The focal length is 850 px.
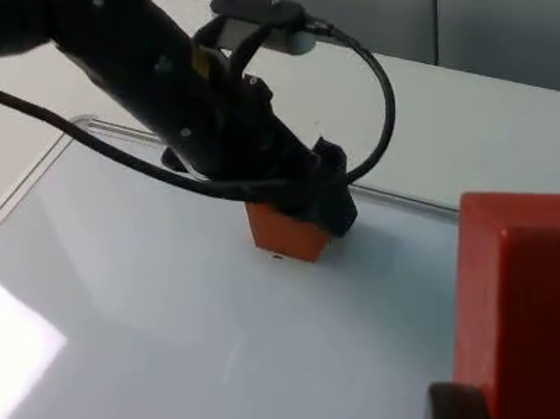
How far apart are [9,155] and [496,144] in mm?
416

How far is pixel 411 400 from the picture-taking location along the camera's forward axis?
0.543 meters

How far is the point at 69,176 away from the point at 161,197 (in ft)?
0.285

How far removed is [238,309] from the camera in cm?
60.9

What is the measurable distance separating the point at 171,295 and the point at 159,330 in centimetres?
3.0

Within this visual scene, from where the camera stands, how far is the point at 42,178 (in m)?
0.728

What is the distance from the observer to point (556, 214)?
0.110m

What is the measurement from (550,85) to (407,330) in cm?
33.7

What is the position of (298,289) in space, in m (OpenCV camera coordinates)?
(0.013, 0.058, 0.614)

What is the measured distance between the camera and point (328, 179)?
20.62 inches

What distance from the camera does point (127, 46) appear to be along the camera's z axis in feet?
1.433

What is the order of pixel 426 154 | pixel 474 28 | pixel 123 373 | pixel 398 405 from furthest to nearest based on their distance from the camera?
pixel 474 28, pixel 426 154, pixel 123 373, pixel 398 405

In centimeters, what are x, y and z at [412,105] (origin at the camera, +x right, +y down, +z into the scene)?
(11.5, -9.1, 73.5)

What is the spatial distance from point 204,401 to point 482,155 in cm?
29.9

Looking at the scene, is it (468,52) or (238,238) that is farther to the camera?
(468,52)

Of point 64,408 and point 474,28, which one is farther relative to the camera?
point 474,28

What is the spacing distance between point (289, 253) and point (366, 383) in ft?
0.400

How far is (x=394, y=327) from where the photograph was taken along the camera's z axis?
1.907 ft

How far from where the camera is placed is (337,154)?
0.538m

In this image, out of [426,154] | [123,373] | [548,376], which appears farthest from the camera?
[426,154]

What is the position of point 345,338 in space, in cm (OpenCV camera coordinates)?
(4.5, 8.9, 58.1)

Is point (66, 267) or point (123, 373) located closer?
point (123, 373)

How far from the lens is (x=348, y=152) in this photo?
707 millimetres
